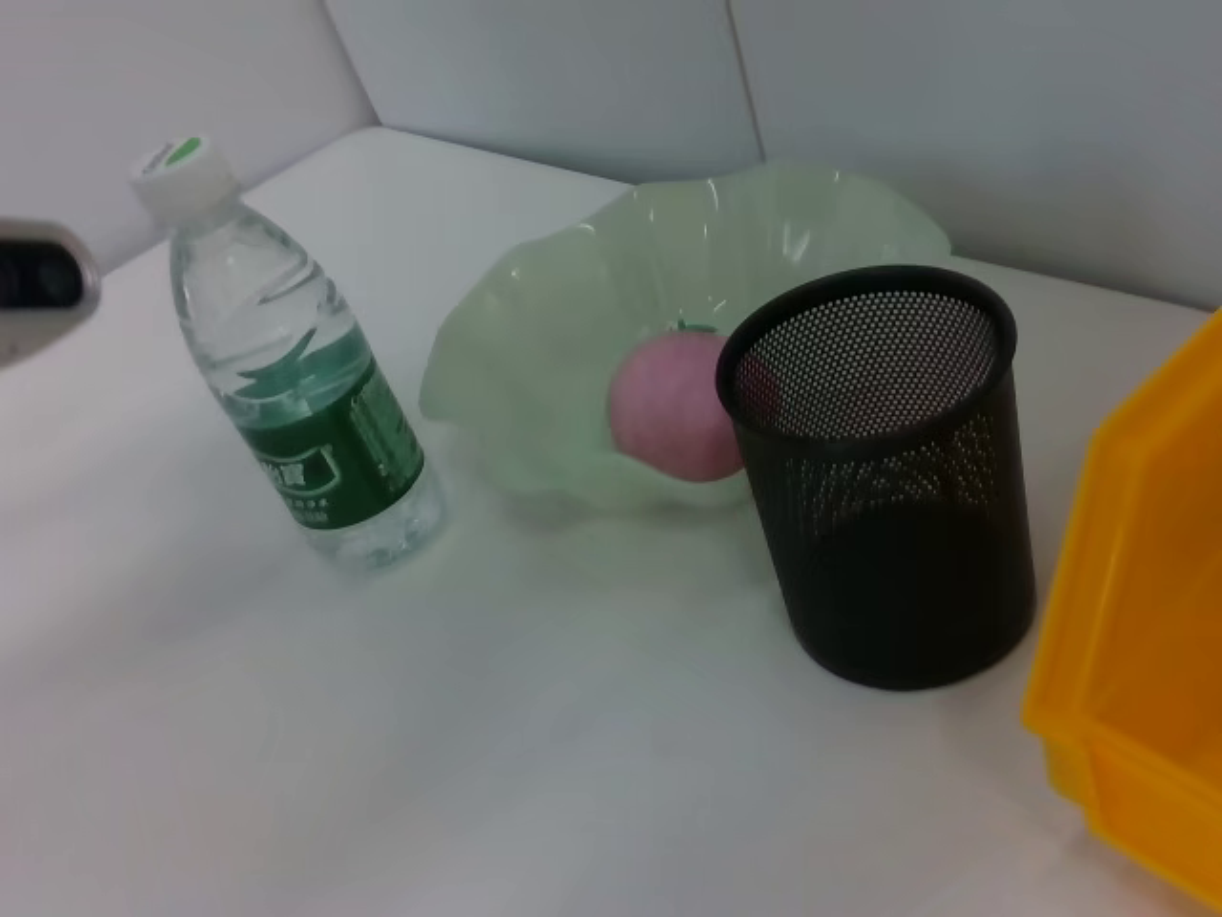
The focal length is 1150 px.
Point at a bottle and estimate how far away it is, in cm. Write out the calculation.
Pixel: (277, 344)
Edge pixels: (166, 144), (396, 558)
Size in the image = sqrt((396 - 166)**2 + (558 - 144)**2) = 474 px
Actual size ~ 17.8 cm
Depth = focal length * actual size / size in the image = 1150 * 17.8 / 474 = 43.2 cm
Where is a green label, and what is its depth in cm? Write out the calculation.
Pixel: (340, 463)
Edge pixels: (276, 487), (406, 421)
Size in the image = sqrt((406 - 276)**2 + (487 - 421)**2) = 146 px
Actual size ~ 5.5 cm
Depth = focal length * actual size / size in the image = 1150 * 5.5 / 146 = 43.3 cm
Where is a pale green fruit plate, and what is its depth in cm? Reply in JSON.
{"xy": [680, 253], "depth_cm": 54.6}
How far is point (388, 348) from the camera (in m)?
0.62
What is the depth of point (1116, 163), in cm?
46.4
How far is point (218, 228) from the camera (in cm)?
39.9
